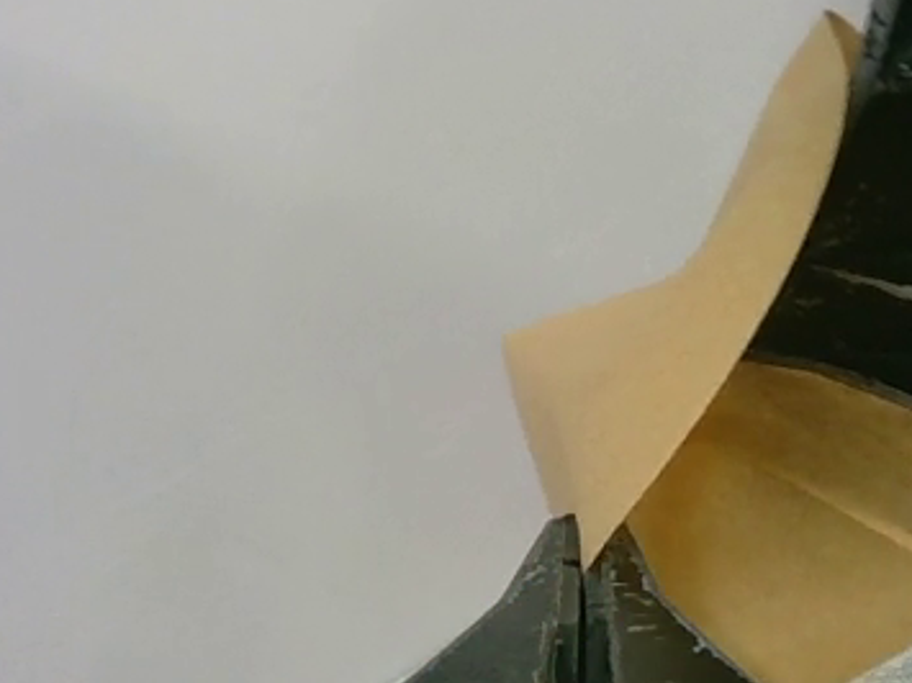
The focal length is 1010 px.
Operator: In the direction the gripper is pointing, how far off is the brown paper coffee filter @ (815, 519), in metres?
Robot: 0.029 metres
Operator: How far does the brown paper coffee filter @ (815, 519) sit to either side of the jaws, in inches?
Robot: right: 1.7 inches
